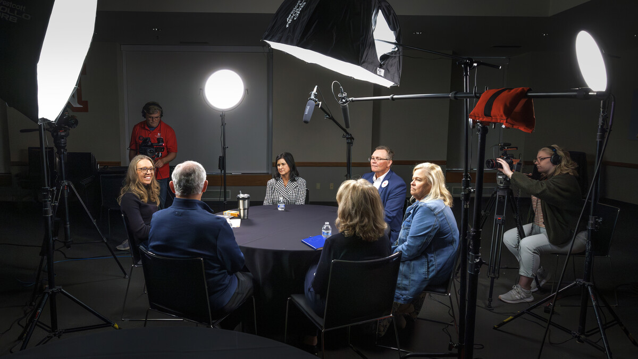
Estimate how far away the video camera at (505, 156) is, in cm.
309.3
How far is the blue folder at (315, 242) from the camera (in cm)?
229.1
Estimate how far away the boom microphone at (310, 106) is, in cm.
343.2
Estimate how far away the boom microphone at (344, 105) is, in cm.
324.4
